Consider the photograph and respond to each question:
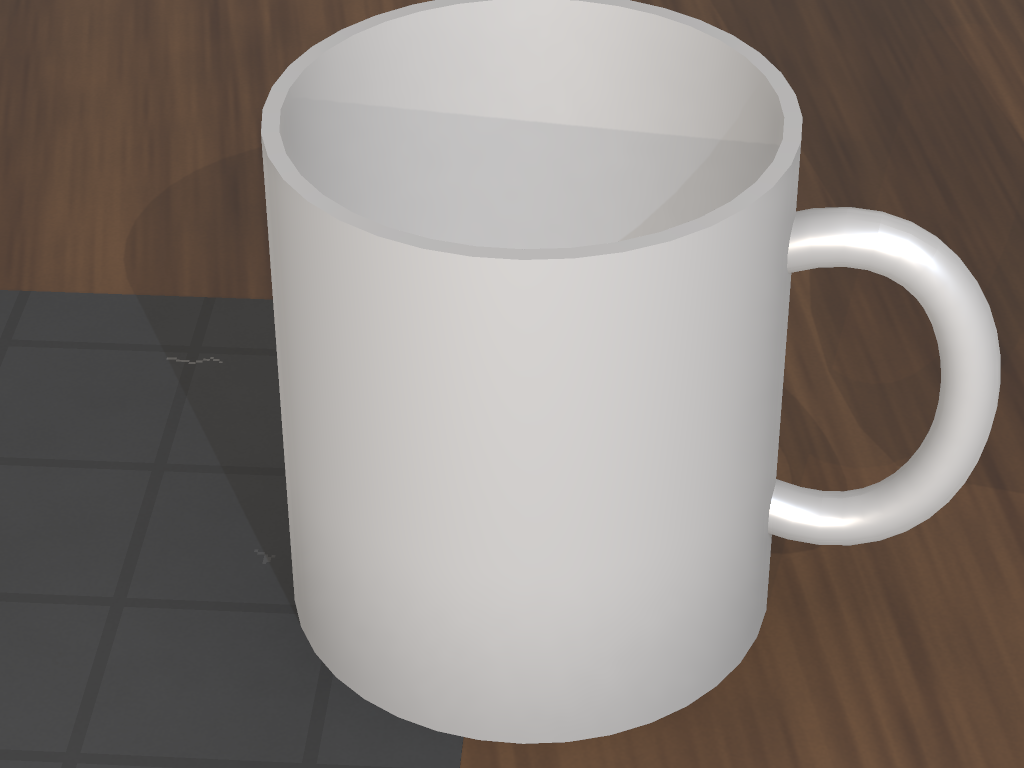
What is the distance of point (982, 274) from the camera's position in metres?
0.551

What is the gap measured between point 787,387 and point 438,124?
0.352 feet

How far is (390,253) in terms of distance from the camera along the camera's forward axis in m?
0.378

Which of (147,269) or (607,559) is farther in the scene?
(147,269)

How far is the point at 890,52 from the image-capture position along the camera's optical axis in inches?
25.06

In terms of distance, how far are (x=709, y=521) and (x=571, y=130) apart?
0.084 m

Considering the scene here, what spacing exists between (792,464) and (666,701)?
3.11 inches

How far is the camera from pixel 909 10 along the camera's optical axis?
0.655 meters

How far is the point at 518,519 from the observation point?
401 millimetres

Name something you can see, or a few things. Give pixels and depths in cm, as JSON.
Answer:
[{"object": "mug", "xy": [562, 397], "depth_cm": 38.7}]

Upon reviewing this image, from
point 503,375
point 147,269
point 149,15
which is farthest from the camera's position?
point 149,15

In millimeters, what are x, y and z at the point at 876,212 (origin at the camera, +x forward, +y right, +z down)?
(406, 60, -28)

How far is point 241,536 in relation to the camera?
0.476 meters

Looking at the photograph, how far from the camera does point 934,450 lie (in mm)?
425

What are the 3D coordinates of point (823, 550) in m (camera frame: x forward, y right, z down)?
(0.473, 0.060, 0.032)

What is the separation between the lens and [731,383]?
40.2 cm

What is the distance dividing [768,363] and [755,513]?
0.102 feet

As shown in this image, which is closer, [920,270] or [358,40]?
[920,270]
